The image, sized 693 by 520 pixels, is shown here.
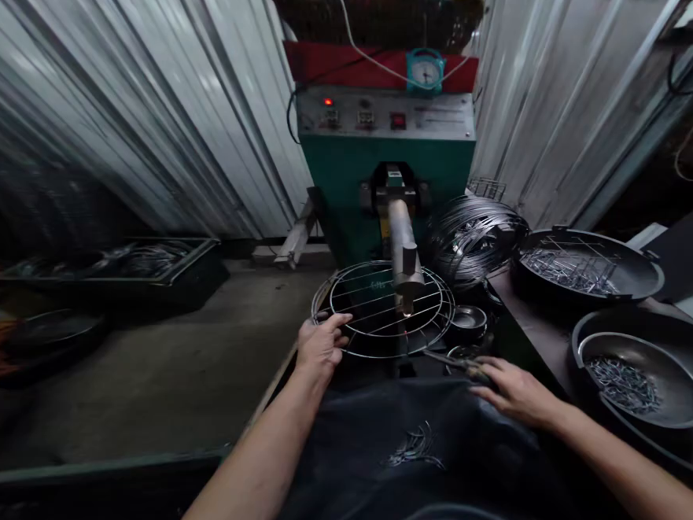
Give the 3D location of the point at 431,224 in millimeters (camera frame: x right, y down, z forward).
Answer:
(206, -117, 587)

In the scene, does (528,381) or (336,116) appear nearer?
(528,381)

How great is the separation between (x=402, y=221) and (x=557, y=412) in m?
0.417

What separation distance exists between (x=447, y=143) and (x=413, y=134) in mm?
74

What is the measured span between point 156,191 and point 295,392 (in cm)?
144.6

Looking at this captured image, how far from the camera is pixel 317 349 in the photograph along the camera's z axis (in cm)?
36.8

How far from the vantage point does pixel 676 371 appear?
33.8 cm

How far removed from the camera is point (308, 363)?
0.358 m

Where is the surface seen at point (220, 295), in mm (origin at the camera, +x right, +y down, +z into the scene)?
(-625, 254, 1619)

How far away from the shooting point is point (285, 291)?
1.507m

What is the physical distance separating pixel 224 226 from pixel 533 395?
162.2 centimetres

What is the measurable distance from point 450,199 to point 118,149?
131.4cm

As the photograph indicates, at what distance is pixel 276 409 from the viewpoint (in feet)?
1.065

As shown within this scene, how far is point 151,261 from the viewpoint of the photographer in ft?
4.732

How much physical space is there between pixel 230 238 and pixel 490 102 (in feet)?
5.081

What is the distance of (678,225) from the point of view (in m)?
0.971

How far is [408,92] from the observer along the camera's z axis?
48.1cm

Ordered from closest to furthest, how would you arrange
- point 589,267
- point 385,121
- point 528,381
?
point 528,381 < point 385,121 < point 589,267

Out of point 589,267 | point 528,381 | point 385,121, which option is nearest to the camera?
point 528,381

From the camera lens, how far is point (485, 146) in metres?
0.983

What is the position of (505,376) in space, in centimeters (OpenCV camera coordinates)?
(20.6, 20.9, 28.4)
